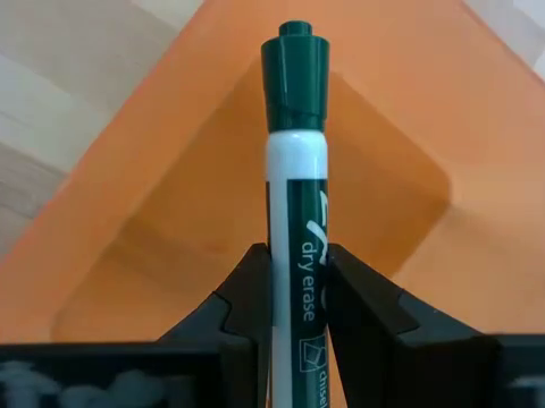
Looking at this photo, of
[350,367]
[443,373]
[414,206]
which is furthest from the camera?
[414,206]

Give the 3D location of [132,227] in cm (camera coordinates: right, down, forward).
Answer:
(-5.8, 1.0, 15.2)

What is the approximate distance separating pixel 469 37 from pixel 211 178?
0.13m

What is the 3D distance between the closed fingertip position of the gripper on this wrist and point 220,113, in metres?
0.08

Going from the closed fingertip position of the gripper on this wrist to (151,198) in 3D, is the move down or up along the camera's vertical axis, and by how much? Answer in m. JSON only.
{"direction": "up", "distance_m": 0.021}

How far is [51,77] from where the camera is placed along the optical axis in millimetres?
143

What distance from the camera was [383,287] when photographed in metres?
0.08

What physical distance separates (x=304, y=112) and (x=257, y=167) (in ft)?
0.21

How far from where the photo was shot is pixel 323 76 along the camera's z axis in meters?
0.09

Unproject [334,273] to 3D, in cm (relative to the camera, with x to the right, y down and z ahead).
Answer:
(1.5, 1.7, 9.0)

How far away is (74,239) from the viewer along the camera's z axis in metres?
0.15

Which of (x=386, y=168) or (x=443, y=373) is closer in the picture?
(x=443, y=373)

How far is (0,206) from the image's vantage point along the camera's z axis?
14.5cm

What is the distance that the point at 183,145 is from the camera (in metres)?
0.15

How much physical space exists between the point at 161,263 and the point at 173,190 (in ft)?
0.10

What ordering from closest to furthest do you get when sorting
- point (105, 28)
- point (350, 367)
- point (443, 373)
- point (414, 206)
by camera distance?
point (443, 373) → point (350, 367) → point (105, 28) → point (414, 206)

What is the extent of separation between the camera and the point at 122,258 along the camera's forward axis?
0.15 m

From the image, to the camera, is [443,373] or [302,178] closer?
[443,373]

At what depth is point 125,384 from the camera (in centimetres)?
3.6

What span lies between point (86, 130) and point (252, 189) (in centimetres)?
7.0

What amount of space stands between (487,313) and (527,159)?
0.07 m

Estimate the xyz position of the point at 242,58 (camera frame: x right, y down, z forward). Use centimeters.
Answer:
(-1.2, -5.9, 15.0)

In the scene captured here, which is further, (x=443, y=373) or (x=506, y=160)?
(x=506, y=160)

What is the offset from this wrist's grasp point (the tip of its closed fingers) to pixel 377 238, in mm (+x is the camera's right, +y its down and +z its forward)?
(37, -3, 55)

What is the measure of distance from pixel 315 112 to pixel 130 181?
9.0cm

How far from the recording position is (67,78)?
14.3cm

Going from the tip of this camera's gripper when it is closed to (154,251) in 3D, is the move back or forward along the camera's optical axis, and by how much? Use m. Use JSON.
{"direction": "forward", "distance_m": 0.044}
